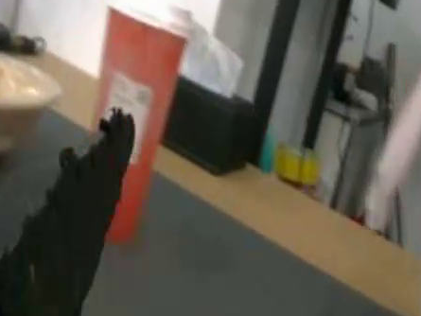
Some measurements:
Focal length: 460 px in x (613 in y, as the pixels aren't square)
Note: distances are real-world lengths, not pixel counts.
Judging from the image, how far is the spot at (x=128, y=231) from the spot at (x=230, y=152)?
333 millimeters.

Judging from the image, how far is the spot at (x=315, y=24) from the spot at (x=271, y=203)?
723 millimeters.

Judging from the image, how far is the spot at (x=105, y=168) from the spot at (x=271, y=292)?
446 millimeters.

